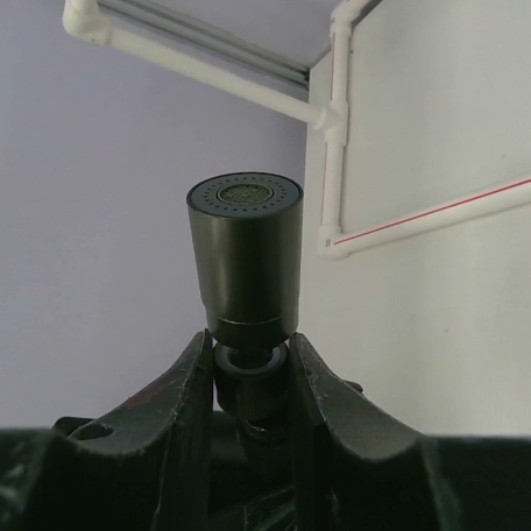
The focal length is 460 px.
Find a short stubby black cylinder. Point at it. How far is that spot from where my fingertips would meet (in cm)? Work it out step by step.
Where the fingertips would meet: at (255, 343), depth: about 14.9 cm
Short stubby black cylinder: at (245, 213), depth: about 10.1 cm
Forward = object depth - fingertip depth = 10.1 - 14.9 = -4.8 cm
Right of the fingertips: about -0.1 cm
Down from the fingertips: about -3.5 cm
Total distance = sqrt(forward^2 + right^2 + down^2) = sqrt((-4.8)^2 + (-0.1)^2 + (-3.5)^2) = 5.9 cm
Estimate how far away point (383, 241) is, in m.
0.553
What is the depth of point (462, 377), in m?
0.437
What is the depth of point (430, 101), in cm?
53.6
